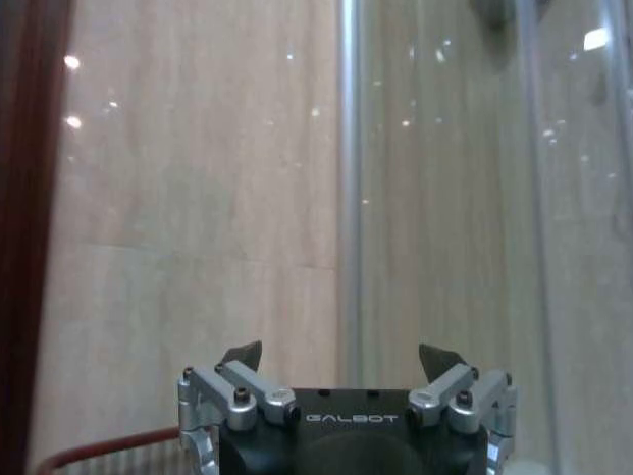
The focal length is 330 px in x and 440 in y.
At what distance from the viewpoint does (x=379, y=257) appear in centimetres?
67.2

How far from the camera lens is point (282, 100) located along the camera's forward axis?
0.698 m

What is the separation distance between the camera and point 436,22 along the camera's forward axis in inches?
23.38

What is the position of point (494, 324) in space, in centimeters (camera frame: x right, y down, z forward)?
(25.1, 9.2, 45.7)

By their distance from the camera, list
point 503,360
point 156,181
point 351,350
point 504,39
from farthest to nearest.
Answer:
1. point 351,350
2. point 156,181
3. point 504,39
4. point 503,360

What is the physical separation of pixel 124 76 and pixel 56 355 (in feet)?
1.073

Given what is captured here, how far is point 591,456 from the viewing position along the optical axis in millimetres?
360

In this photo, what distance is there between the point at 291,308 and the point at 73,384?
0.345 meters

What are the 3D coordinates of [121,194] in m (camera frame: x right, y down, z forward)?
(-0.300, -0.050, 0.517)

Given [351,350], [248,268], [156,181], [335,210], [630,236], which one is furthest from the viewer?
[335,210]

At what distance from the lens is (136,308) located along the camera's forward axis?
508 mm

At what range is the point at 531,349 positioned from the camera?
412mm

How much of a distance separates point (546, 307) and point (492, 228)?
0.351 feet

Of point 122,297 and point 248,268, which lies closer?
point 122,297

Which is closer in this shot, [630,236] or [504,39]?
[630,236]

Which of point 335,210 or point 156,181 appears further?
point 335,210

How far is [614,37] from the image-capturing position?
0.387 m

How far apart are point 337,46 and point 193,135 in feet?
1.322

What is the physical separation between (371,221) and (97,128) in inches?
19.65

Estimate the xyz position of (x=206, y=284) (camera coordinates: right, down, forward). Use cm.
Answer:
(-18.7, 6.0, 56.9)

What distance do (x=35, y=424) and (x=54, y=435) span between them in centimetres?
2.4

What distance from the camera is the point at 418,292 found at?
57.7 centimetres

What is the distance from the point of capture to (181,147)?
574 mm
